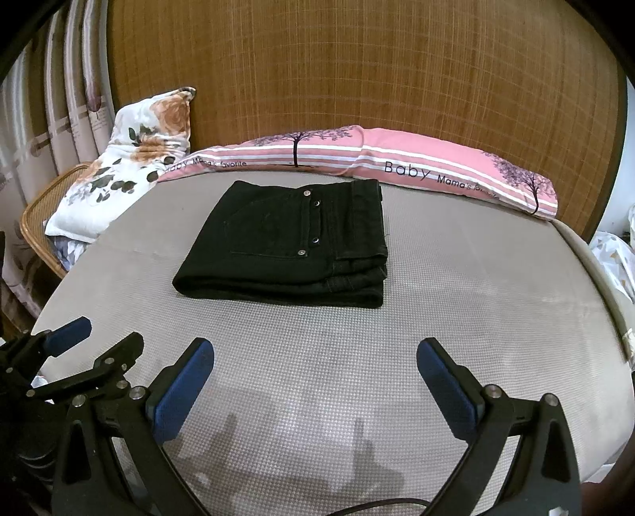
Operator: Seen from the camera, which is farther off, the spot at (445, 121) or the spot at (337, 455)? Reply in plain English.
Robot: For the spot at (445, 121) versus the spot at (337, 455), the deeper object is the spot at (445, 121).
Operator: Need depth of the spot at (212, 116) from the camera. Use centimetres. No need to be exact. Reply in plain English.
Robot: The spot at (212, 116) appears at a camera distance of 62 cm.
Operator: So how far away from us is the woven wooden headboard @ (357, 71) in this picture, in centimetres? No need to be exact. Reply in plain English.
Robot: Measured from the camera, the woven wooden headboard @ (357, 71) is 47 cm away.
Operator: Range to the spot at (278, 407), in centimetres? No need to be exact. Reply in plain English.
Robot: Along the camera's viewing axis, the spot at (278, 407) is 19 cm out.
